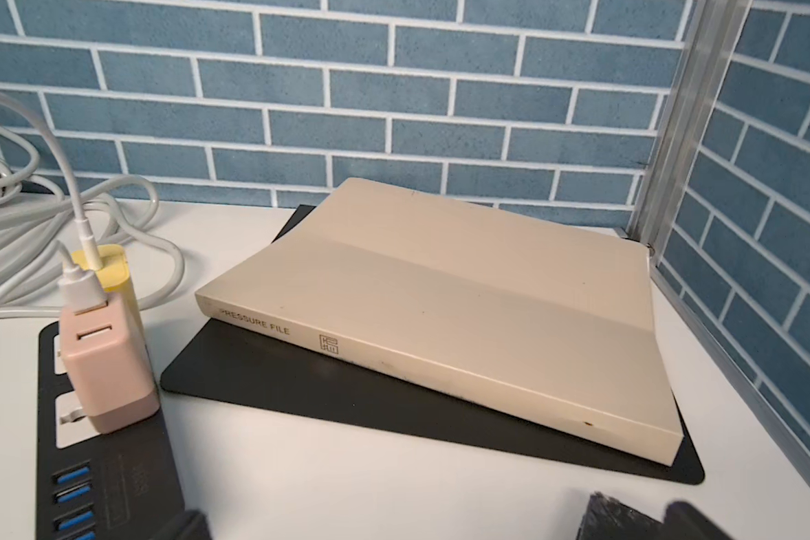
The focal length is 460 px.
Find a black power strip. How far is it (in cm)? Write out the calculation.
Position in the image: (108, 483)
Edges: (37, 468), (175, 470)
Apparent size = √((175 − 37)² + (470 − 468)²) = 138 px
True size ≈ 5.9 cm
Depth = focal length × true size ÷ apparent size = 460 × 5.9 ÷ 138 = 19.7 cm
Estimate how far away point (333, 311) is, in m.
0.309
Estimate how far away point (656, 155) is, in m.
0.503
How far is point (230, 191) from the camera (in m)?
0.524
